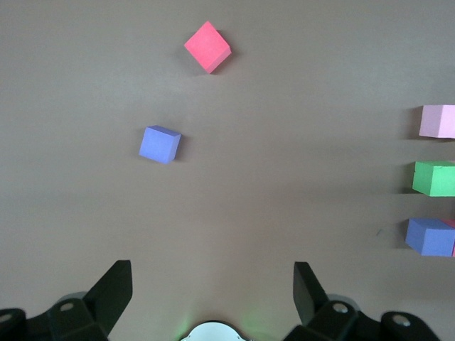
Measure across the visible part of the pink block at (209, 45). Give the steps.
Actual size ≈ 6.0 cm
Endpoints: (195, 58), (220, 36)
Apparent size = √((220 - 195)² + (58 - 36)²) = 33 px
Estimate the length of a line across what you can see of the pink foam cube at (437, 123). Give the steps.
Actual size ≈ 6.1 cm
Endpoints: (437, 105), (437, 137)
Apparent size = 137 - 105 = 32 px
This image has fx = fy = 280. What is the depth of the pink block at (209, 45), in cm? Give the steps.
Depth = focal length × actual size / apparent size = 280 × 6.0 / 33 = 50.9 cm
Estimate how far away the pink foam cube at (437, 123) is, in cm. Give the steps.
Depth = focal length × actual size / apparent size = 280 × 6.1 / 32 = 53.4 cm
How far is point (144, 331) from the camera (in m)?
0.723
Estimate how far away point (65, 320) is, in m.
0.096
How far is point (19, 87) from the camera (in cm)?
60.0
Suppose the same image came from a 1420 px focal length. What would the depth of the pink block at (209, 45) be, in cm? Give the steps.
Depth = focal length × actual size / apparent size = 1420 × 6.0 / 33 = 258.2 cm
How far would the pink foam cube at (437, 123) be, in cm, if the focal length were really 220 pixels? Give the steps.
Depth = focal length × actual size / apparent size = 220 × 6.1 / 32 = 41.9 cm
